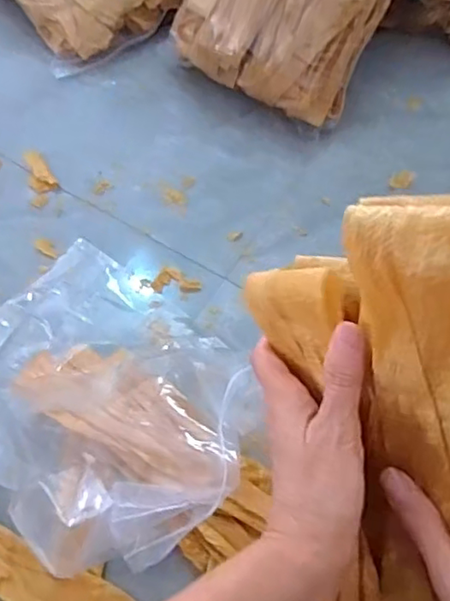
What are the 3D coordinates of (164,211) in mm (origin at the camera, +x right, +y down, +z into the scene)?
(-97, -144, 948)

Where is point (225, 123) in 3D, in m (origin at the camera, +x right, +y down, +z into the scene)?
(0.000, -0.306, 1.012)

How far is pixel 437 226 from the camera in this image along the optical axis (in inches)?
9.91

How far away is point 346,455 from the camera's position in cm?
29.8

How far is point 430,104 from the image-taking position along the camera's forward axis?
3.379 ft

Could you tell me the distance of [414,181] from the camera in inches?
35.83

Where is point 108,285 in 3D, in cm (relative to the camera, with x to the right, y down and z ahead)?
(-17.0, -2.3, 86.0)

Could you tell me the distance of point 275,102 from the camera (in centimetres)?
93.9

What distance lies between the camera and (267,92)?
0.940 metres

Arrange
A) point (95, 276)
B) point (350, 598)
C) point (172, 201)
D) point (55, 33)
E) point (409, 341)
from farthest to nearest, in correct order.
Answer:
1. point (55, 33)
2. point (172, 201)
3. point (95, 276)
4. point (350, 598)
5. point (409, 341)

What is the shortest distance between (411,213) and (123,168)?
2.568 ft

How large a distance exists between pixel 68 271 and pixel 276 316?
0.586 metres

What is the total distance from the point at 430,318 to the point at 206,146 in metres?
0.782

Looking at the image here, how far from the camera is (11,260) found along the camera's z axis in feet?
2.913

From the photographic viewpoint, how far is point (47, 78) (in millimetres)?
1072

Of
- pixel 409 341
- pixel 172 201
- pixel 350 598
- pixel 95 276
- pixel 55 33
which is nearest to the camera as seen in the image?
pixel 409 341

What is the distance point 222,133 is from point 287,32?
0.199 meters

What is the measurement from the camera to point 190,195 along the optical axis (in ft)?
3.163

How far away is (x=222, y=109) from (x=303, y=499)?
842 millimetres

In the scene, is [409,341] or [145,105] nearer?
[409,341]

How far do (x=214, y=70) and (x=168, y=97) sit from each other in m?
0.122

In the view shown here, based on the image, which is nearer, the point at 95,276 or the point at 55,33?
the point at 95,276

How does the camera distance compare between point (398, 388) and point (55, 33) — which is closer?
point (398, 388)
